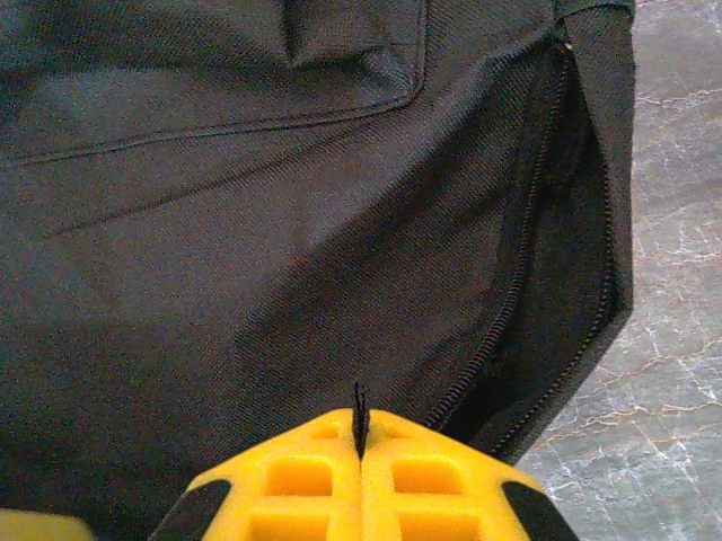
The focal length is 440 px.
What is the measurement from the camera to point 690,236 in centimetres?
17.8

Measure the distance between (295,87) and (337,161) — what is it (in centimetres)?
4.3

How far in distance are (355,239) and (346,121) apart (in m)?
0.054

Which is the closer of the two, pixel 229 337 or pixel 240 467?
pixel 240 467

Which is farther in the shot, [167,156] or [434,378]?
[167,156]

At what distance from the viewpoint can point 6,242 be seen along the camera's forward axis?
0.668ft

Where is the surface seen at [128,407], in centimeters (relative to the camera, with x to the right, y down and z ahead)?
(-10.2, 6.0, 18.8)

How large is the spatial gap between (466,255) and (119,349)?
154 millimetres

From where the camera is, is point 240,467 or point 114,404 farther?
point 114,404

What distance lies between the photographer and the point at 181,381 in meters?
0.185

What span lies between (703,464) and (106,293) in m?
0.253

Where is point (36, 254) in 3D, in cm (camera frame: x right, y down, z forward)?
(-15.2, -0.6, 20.2)

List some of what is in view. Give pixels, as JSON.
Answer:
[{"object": "partly open side zipper", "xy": [508, 306]}]

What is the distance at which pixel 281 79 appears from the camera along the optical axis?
200mm

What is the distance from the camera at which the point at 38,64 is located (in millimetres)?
209

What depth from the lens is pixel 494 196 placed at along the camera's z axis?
7.06 inches

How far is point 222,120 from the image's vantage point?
20.4 centimetres

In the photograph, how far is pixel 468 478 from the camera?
66mm
